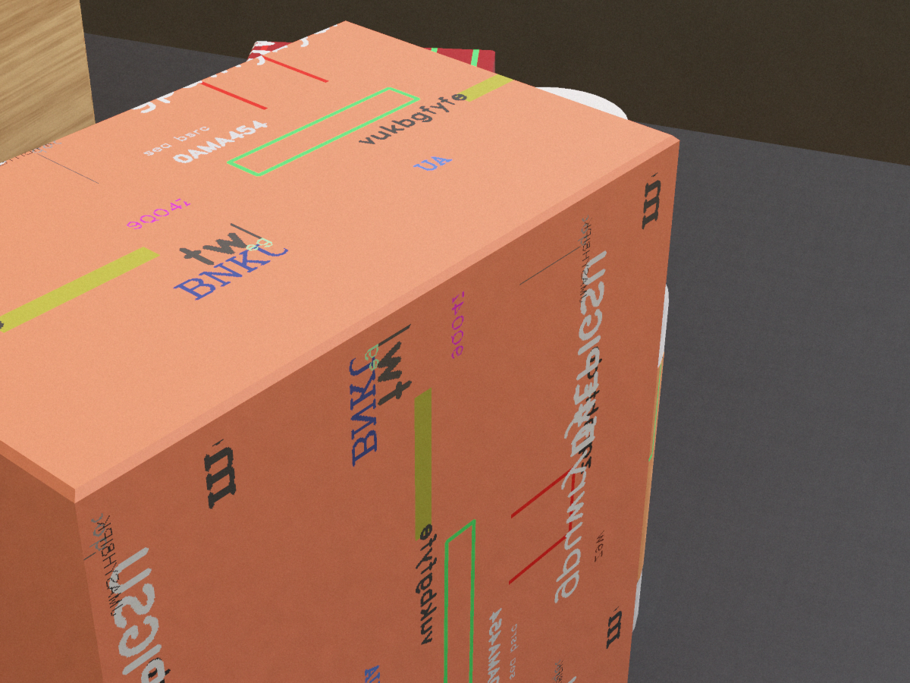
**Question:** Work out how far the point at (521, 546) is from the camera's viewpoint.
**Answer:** Approximately 22.0 centimeters

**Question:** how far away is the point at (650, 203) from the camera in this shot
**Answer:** Approximately 21.2 centimeters

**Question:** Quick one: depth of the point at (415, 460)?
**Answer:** Approximately 19.0 centimeters

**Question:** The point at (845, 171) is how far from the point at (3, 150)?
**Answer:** Approximately 27.9 centimeters

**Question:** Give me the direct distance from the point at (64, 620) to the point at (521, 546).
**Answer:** Approximately 7.7 centimeters

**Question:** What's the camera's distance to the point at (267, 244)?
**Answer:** Approximately 18.6 centimeters

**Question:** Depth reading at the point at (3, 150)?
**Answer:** Approximately 46.1 centimeters

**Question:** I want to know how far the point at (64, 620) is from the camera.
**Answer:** Approximately 16.0 centimeters

